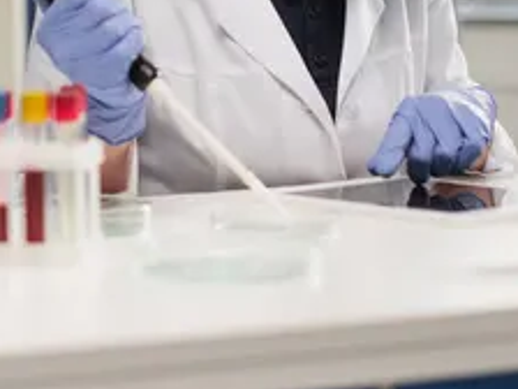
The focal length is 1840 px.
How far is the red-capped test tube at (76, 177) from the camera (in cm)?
137.9
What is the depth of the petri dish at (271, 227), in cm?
151.7
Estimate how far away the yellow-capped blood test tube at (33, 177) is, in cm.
137.1
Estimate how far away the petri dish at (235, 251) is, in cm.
128.8
